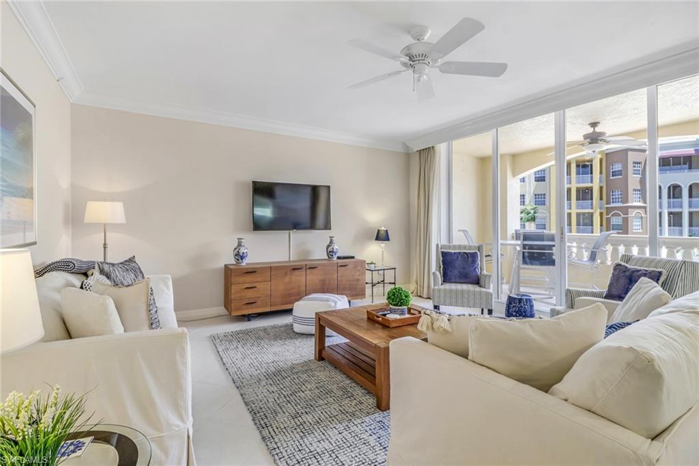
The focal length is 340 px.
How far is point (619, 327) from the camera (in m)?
1.459
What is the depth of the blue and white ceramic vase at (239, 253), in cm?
424.2
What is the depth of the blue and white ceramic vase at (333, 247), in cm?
484.8
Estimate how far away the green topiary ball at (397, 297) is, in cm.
277.9
